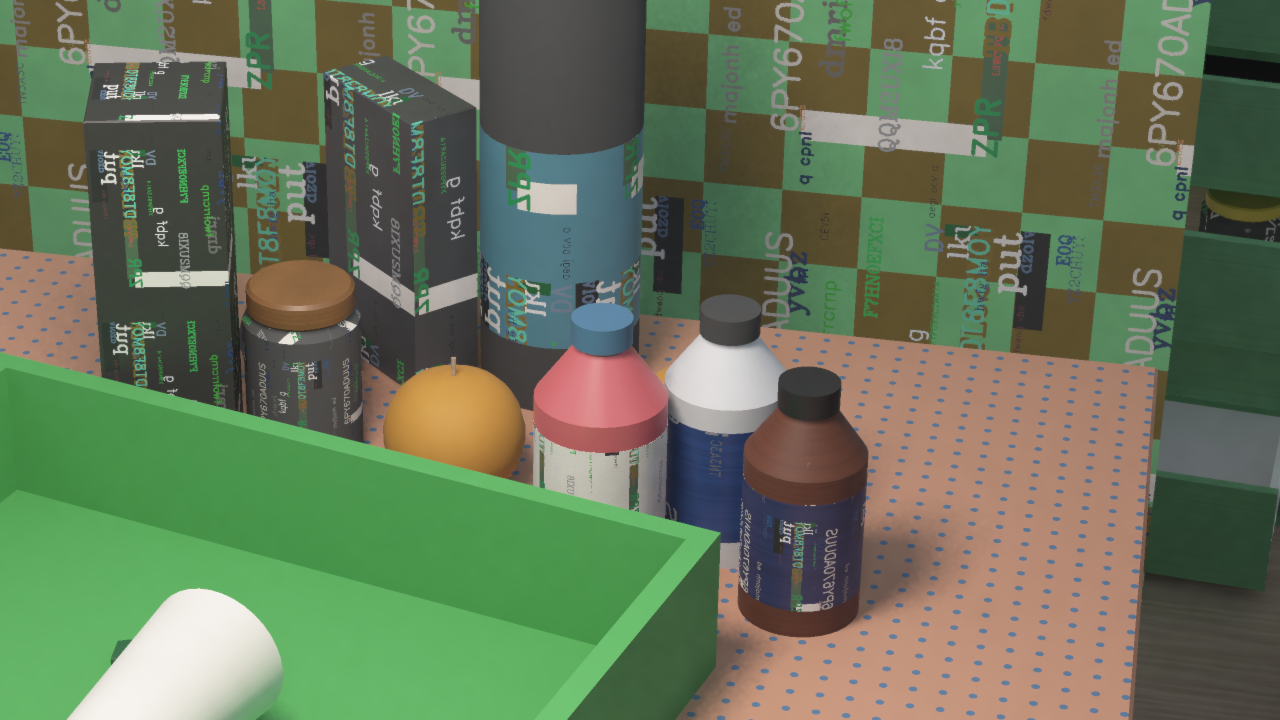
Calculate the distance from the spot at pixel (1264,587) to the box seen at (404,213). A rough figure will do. Around 1.7 m.
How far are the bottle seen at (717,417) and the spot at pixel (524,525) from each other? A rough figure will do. 0.1 m or so.
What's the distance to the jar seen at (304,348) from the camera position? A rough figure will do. It's 1.6 m away.
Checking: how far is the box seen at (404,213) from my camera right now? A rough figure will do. I'd estimate 1.6 m.
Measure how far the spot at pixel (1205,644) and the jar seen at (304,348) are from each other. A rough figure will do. About 1.7 m.
